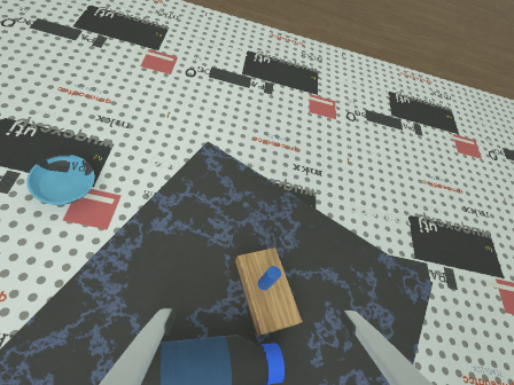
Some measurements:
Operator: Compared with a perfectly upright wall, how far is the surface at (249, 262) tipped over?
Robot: 90 degrees
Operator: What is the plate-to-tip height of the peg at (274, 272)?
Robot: 3 centimetres
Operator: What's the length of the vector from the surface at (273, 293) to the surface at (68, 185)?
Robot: 24 centimetres
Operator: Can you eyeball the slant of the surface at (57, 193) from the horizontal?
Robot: 0 degrees
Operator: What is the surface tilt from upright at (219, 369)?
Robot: 89 degrees
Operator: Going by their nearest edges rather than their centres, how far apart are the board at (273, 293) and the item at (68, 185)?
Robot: 17 centimetres
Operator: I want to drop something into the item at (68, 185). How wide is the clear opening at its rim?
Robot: 6 centimetres
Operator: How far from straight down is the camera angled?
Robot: 36 degrees
